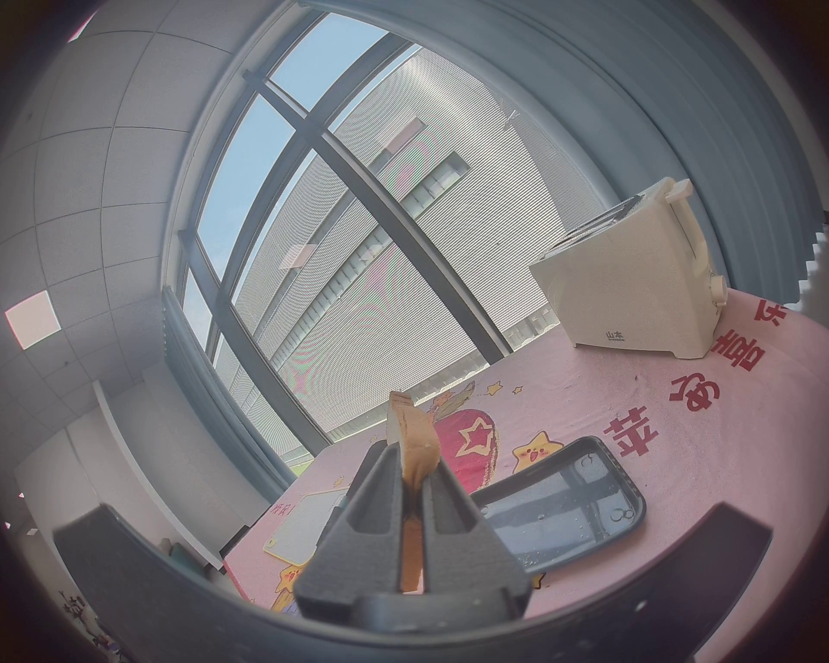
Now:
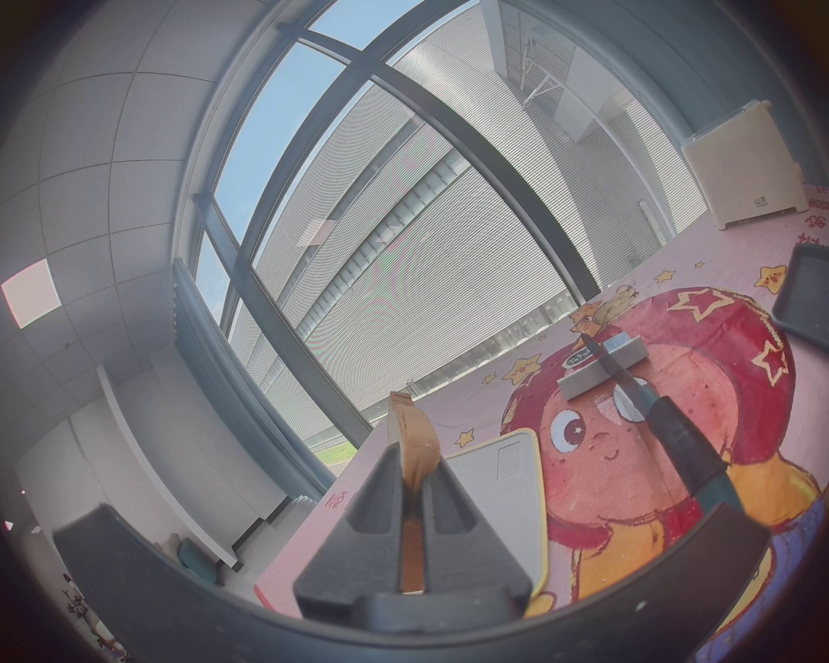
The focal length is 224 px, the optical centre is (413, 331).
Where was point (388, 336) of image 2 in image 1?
[342, 373]
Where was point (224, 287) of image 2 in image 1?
[207, 318]
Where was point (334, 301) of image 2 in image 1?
[298, 340]
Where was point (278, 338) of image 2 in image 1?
[255, 368]
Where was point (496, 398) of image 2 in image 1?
[363, 454]
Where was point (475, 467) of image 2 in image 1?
[328, 498]
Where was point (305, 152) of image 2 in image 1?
[267, 210]
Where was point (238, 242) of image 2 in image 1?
[219, 278]
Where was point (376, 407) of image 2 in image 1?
[339, 430]
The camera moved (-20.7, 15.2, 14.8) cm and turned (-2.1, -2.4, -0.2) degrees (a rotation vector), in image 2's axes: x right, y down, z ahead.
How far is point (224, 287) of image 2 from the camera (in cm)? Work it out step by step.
Same point in image 1: (207, 318)
Lens distortion: too large to triangulate
Depth by eye ≈ 127.3 cm
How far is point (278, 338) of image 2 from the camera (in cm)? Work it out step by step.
Same point in image 1: (255, 368)
Lens distortion: too large to triangulate
Depth by eye ≈ 117.1 cm
